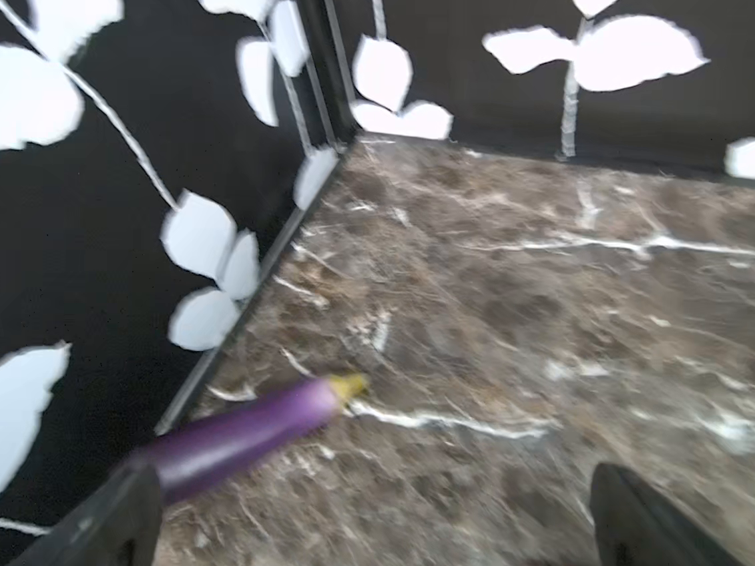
lateral correction for the purple eggplant at (242,439):
left
approach-axis distance from the gripper tips to the purple eggplant at (242,439):
171 millimeters
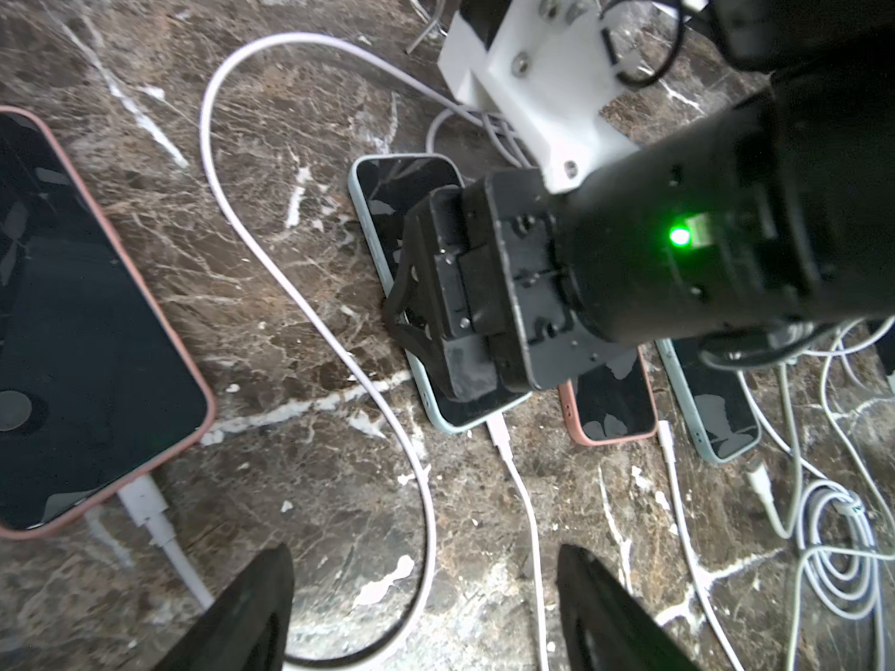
lateral correction for the pink-cased phone at (21,316):
left
approach-axis distance from the gripper tips to the pink-cased phone at (21,316):
71 millimeters
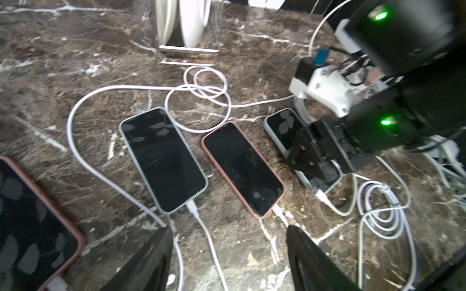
lateral correction for the stiff white plug at (323,196):
right
approach-axis distance from the gripper tips to the stiff white plug at (323,196):
136 millimeters
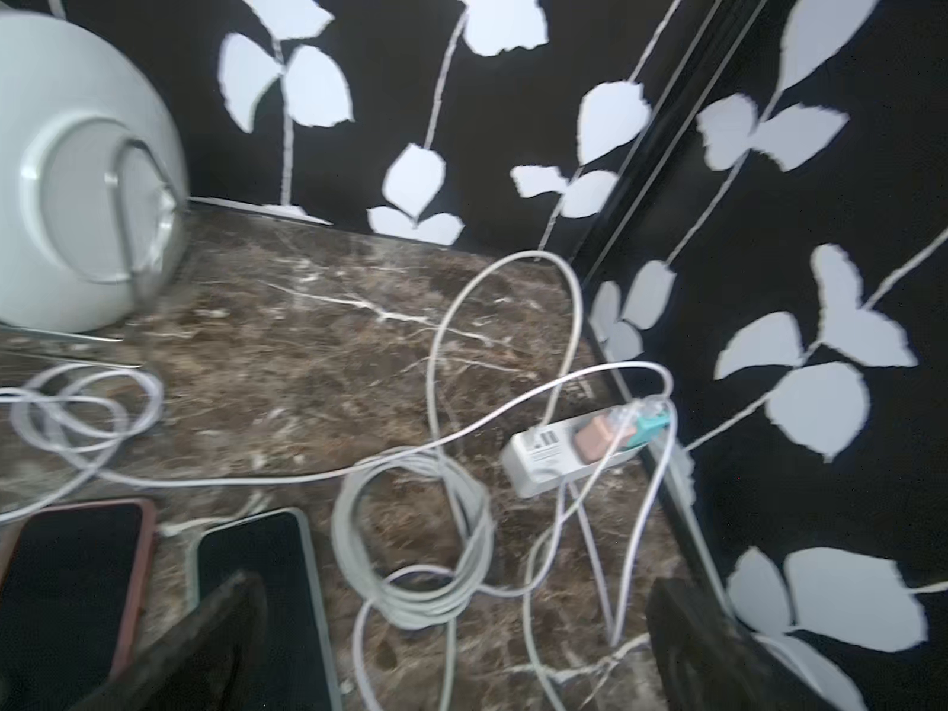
lateral correction for the power strip at (582,454):
right
approach-axis distance from the gripper tips to the power strip at (582,454):
236 millimeters
